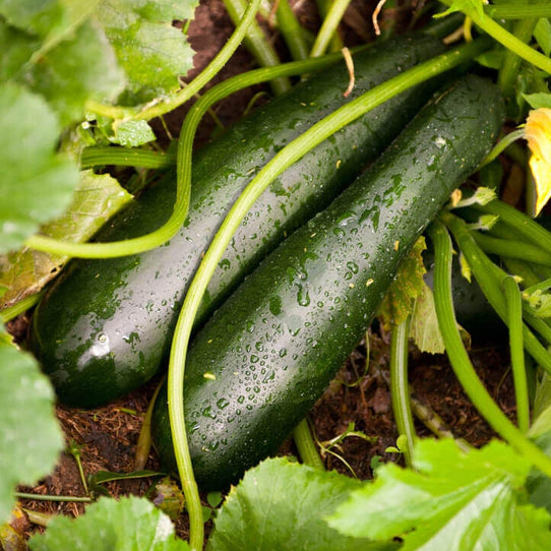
What's the range from the camera to the green leaf seen at (111,534)? Answer: I'd estimate 0.502 m.
Estimate depth: the second zucchini seen at (320,293). Answer: Close to 0.600 m.
In three-dimensional space, how far apart are the second zucchini seen at (320,293) and the green leaf seen at (111,534)? Answer: I'd say 0.181 m.
I need the actual distance from the dark green zucchini seen at (152,286) to the point at (118,230), not the on-screen one. Answer: Roughly 0.043 m.
how far apart the point at (193,395) and the point at (152,309) Answer: It's about 0.055 m.
Give the depth of the dark green zucchini seen at (152,286) relative to the camera. Answer: I'd say 0.602 m.
How far does the camera sit from the point at (118,230)? Answer: Estimated at 0.618 m.
How far back from the lens is the point at (193,395)? Answer: It's about 0.595 m away.
